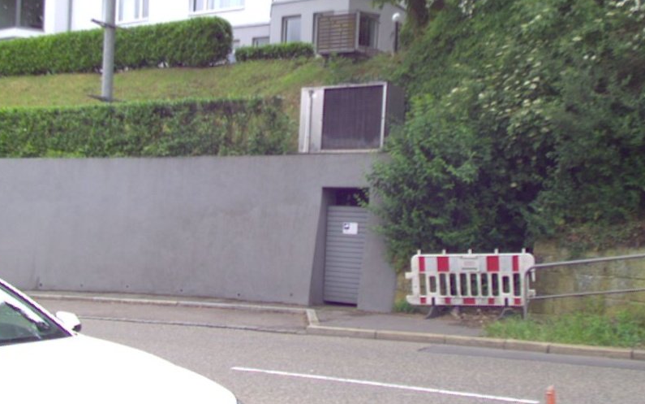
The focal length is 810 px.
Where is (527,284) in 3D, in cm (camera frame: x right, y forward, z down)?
(352, 1435, 139)

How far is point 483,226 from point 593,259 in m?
2.11

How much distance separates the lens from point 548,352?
10.4m

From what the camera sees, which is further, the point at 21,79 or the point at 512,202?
the point at 21,79

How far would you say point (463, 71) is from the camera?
55.7 ft

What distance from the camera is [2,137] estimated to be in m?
20.7

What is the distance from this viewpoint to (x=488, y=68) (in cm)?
1642

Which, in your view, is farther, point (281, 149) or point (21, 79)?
point (21, 79)

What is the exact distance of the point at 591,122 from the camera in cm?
1221

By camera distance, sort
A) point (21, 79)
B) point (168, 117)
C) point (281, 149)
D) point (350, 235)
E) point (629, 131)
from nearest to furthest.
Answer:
point (629, 131) < point (350, 235) < point (281, 149) < point (168, 117) < point (21, 79)

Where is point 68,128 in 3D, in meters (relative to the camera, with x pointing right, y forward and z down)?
(-6.32, 19.77, -1.77)

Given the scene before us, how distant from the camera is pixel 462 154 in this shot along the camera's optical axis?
13.7 metres

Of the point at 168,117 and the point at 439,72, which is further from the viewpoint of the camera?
the point at 168,117

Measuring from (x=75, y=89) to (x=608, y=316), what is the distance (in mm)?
21430

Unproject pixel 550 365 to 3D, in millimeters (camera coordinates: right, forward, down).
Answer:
(2559, 9339, 1798)

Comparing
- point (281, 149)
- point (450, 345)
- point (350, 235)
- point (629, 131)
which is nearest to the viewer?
point (450, 345)

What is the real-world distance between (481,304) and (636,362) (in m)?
3.85

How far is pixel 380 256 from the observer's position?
14630mm

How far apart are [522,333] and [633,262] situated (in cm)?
257

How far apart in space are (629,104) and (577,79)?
3.25ft

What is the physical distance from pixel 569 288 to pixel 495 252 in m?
1.86

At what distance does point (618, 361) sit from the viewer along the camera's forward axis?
968 cm

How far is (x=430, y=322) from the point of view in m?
12.9
